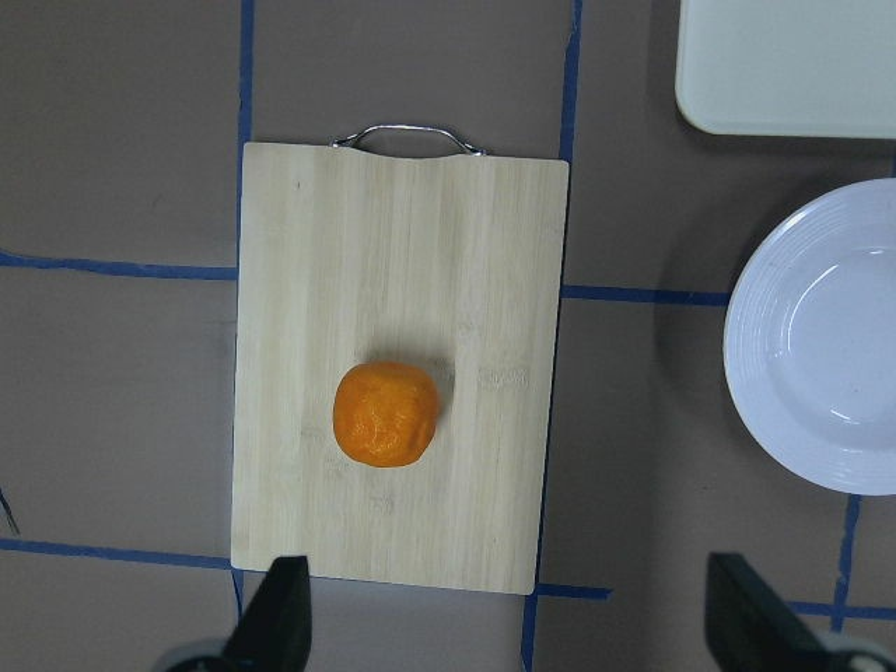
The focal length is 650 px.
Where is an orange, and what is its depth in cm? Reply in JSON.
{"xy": [385, 415], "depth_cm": 43.5}
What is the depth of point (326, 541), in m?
0.514
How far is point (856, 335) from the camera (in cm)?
47.7
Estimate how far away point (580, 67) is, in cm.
46.6
